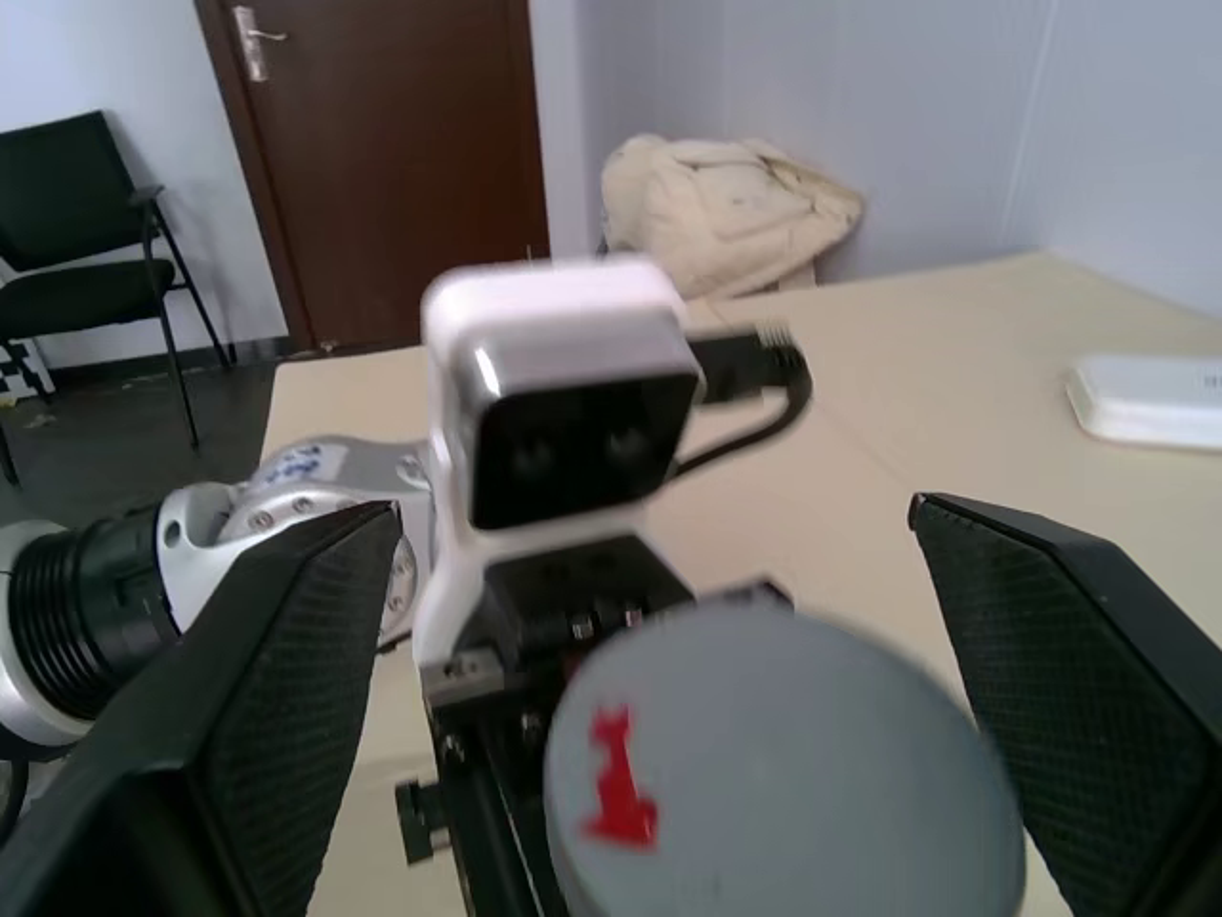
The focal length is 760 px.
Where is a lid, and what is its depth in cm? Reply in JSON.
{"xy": [774, 767], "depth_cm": 7.1}
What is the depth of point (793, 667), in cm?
8.1
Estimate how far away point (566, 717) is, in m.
0.078
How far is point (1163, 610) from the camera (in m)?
0.066
